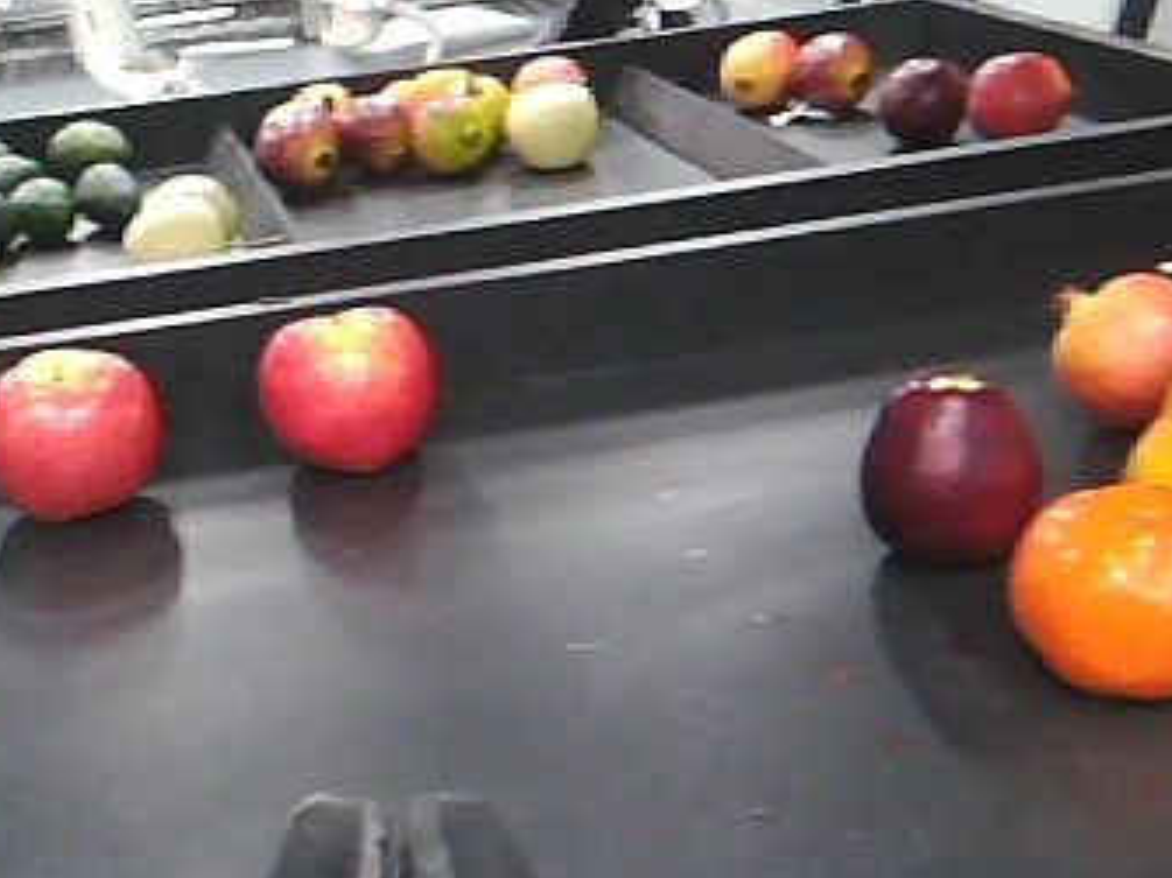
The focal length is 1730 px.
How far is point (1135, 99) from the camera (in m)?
1.44
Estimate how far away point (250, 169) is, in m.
1.54
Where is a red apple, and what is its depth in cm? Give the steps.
Pixel: (68, 425)
Opposite edges: (66, 348), (66, 519)
Size in the image = 519 - 348 = 171 px
Physical size ~ 9.6 cm
Distance = focal length * physical size / size in the image = 1730 * 9.6 / 171 = 97.1 cm
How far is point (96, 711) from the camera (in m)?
0.74
